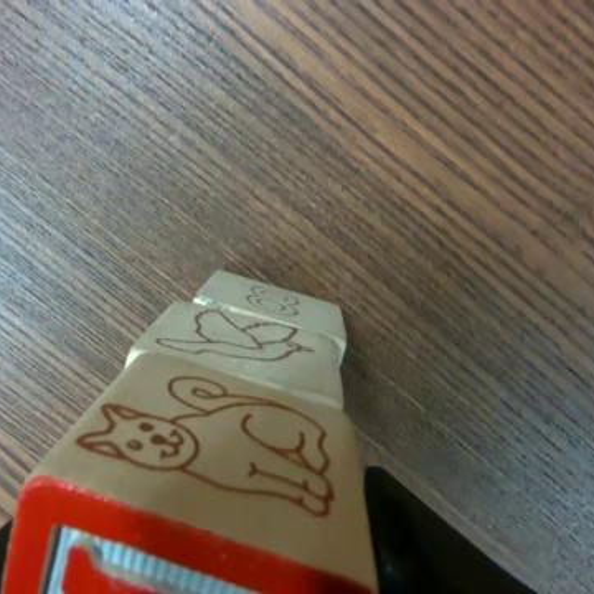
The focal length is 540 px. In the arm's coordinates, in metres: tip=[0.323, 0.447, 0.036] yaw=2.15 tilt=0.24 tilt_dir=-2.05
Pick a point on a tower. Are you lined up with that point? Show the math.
Tower: pixel (235, 433)
Going straight down, the gripper lands at: (251, 393)
Gap right in the image ≈ 0.003 m
Gap up in the image ≈ 0.025 m, after correcting for the viewing angle (in raw pixels, the point is below the landing spot)
Image right, in the arm's axes = (cos(yaw), sin(yaw)) = (cos(2.15), sin(2.15)) = (-0.547, 0.837)
Image up, in the arm's axes = (-sin(yaw), cos(yaw)) = (-0.837, -0.547)
Move = gap right × image right + gap up × image up = 0.003 × (-0.547, 0.837) + 0.025 × (-0.837, -0.547) = (-0.023, -0.011) m
New position = tip + move = (0.323, 0.447) + (-0.023, -0.011) = (0.300, 0.436) m
Distance to move = √((-0.023)² + (-0.011)²) = 0.025 m
Lined up (within 0.02 m)? 0.025 ≥ 0.02, so no
